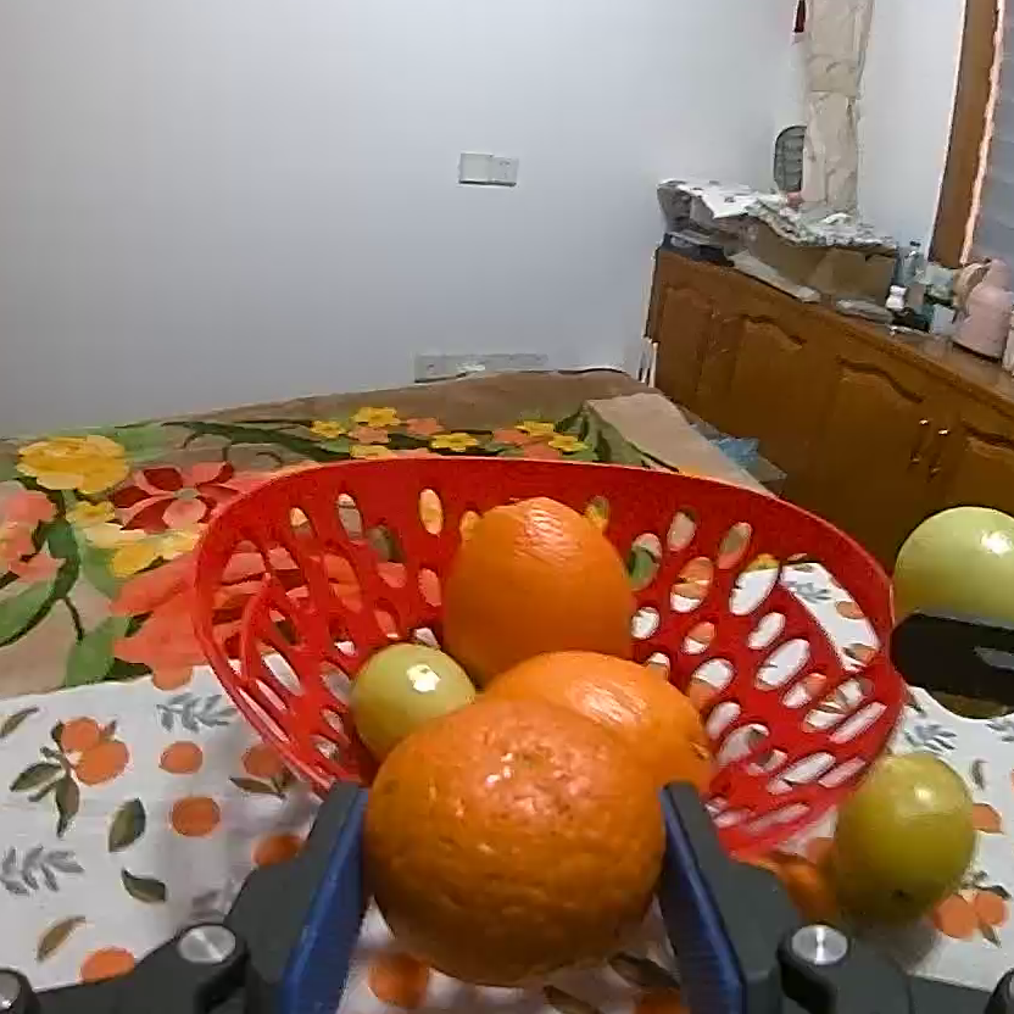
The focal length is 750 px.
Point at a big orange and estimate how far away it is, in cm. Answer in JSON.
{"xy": [513, 834], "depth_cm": 9.7}
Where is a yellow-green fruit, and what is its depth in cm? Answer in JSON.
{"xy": [906, 834], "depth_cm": 23.2}
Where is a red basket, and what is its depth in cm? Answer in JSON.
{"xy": [378, 592], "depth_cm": 32.7}
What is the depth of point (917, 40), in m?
1.450
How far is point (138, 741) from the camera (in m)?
0.293
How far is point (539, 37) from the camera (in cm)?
166.1
